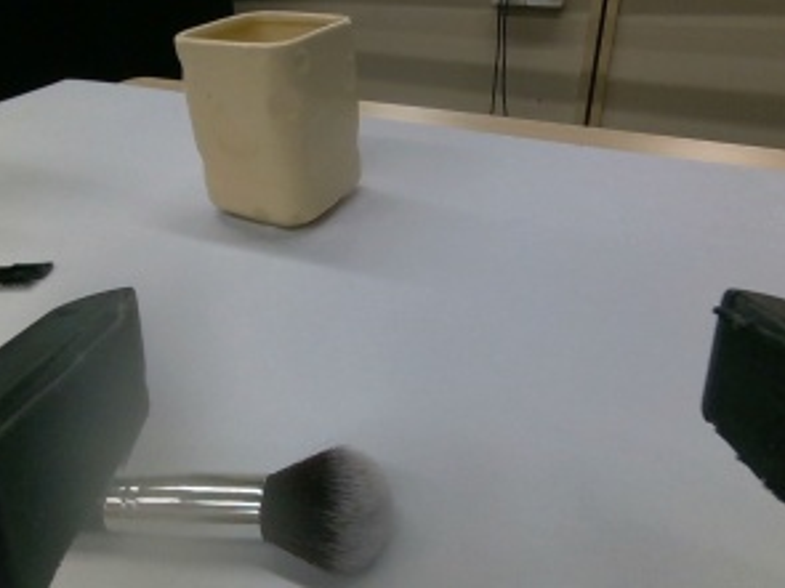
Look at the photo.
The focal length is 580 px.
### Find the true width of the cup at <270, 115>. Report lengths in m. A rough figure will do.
0.10

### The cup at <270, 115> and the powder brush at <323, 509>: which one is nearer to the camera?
powder brush

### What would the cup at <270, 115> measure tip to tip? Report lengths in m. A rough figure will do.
0.14

